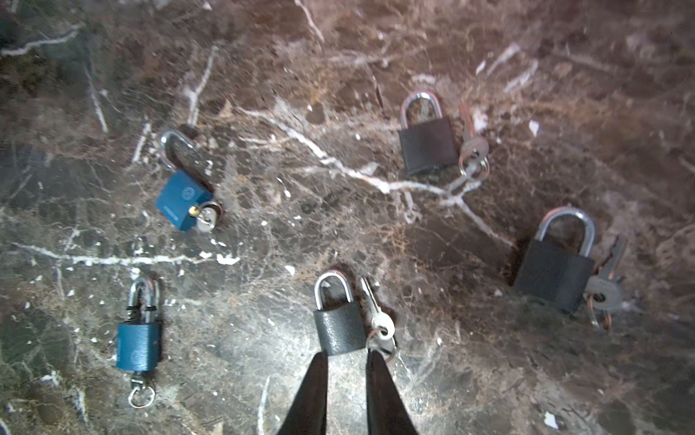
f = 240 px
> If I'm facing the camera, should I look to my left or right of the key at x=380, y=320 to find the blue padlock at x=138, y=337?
right
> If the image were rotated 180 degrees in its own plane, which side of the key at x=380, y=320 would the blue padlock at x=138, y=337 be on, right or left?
right
